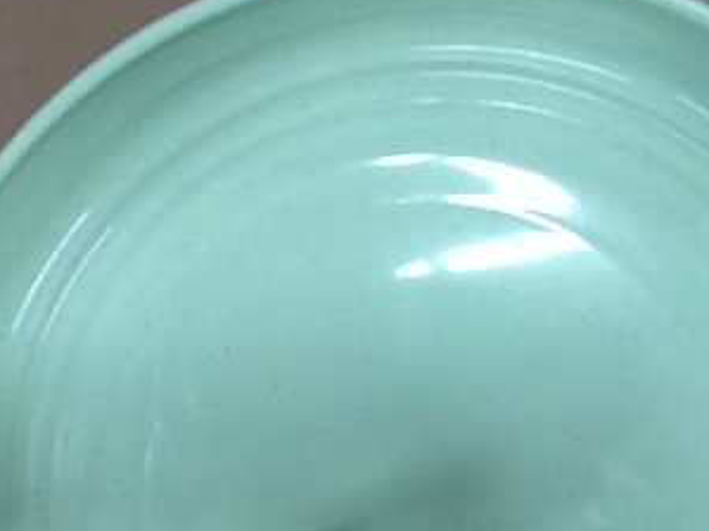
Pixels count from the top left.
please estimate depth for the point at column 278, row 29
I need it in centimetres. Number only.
16.2
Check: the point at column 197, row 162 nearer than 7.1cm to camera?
no
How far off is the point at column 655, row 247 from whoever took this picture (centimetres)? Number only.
16.7
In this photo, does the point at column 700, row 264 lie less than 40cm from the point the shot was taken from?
yes
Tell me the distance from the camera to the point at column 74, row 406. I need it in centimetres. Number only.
17.8
